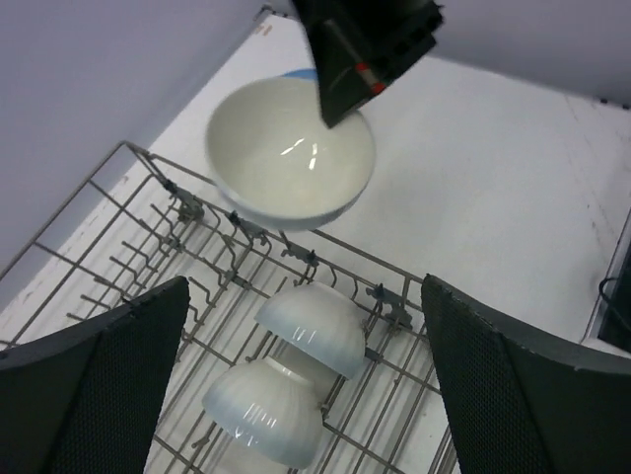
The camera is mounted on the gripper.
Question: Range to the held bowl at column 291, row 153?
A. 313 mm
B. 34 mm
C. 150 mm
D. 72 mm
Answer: A. 313 mm

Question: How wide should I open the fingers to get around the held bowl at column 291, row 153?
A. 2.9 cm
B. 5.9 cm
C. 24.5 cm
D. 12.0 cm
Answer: D. 12.0 cm

